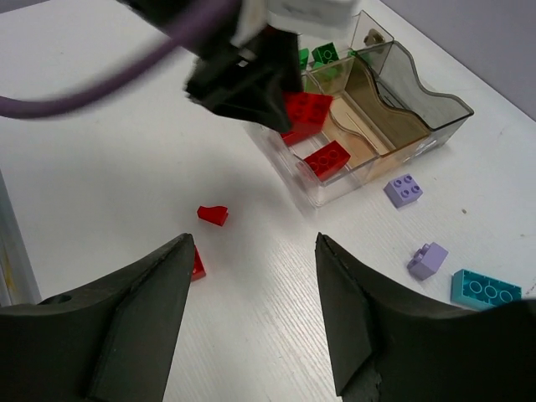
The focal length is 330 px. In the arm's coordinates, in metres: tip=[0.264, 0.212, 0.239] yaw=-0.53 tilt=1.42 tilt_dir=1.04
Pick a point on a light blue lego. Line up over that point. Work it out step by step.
Light blue lego: at (475, 291)
Spot straight below the gripper: (250, 331)
Offset right in the picture ≈ 0.244 m
Offset up in the picture ≈ 0.042 m
Picture right, in the arm's axes = (cos(yaw), sin(yaw)) = (cos(-0.53), sin(-0.53)) = (0.863, -0.506)
Picture up, in the arm's axes = (-sin(yaw), cos(yaw)) = (0.506, 0.863)
Move = offset right × picture right + offset up × picture up = 0.244 × (0.863, -0.506) + 0.042 × (0.506, 0.863) = (0.232, -0.087) m
Goal = tip + move = (0.264, 0.212) + (0.232, -0.087) = (0.496, 0.125) m
Length of the move = √(0.232² + (-0.087)²) = 0.248 m
Lined up before moving (within 0.02 m)? 0.248 ≥ 0.02, so no
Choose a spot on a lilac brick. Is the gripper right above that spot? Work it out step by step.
Lilac brick: at (427, 261)
Spot straight below the gripper: (250, 331)
Offset right in the picture ≈ 0.188 m
Offset up in the picture ≈ 0.069 m
Picture right, in the arm's axes = (cos(yaw), sin(yaw)) = (cos(-0.53), sin(-0.53)) = (0.863, -0.506)
Picture up, in the arm's axes = (-sin(yaw), cos(yaw)) = (0.506, 0.863)
Move = offset right × picture right + offset up × picture up = 0.188 × (0.863, -0.506) + 0.069 × (0.506, 0.863) = (0.197, -0.036) m
Goal = tip + move = (0.264, 0.212) + (0.197, -0.036) = (0.461, 0.176) m
Length of the move = √(0.197² + (-0.036)²) = 0.200 m
Lined up (within 0.02 m)? 0.200 ≥ 0.02, so no
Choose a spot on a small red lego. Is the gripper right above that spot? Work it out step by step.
Small red lego: at (216, 215)
Spot straight below the gripper: (250, 331)
Offset right in the picture ≈ -0.046 m
Offset up in the picture ≈ 0.125 m
Picture right, in the arm's axes = (cos(yaw), sin(yaw)) = (cos(-0.53), sin(-0.53)) = (0.863, -0.506)
Picture up, in the arm's axes = (-sin(yaw), cos(yaw)) = (0.506, 0.863)
Move = offset right × picture right + offset up × picture up = -0.046 × (0.863, -0.506) + 0.125 × (0.506, 0.863) = (0.024, 0.131) m
Goal = tip + move = (0.264, 0.212) + (0.024, 0.131) = (0.288, 0.343) m
Length of the move = √(0.024² + 0.131²) = 0.133 m
Lined up (within 0.02 m)? 0.133 ≥ 0.02, so no
